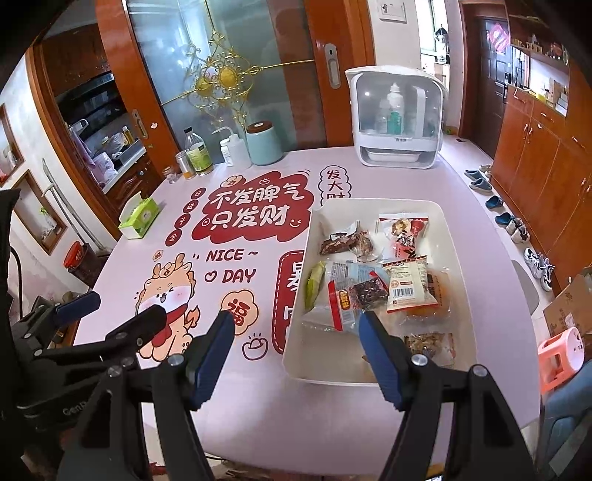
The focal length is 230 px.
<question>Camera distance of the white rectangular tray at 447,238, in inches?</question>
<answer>12.3 in.</answer>
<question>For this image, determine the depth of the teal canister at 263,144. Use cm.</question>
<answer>65.1 cm.</answer>
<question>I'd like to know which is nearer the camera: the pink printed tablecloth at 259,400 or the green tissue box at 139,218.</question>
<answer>The pink printed tablecloth.</answer>
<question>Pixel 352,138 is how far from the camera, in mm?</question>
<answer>709 mm.</answer>
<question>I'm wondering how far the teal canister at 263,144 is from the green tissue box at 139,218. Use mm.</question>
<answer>460 mm.</answer>
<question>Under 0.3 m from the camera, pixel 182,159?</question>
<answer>No.</answer>
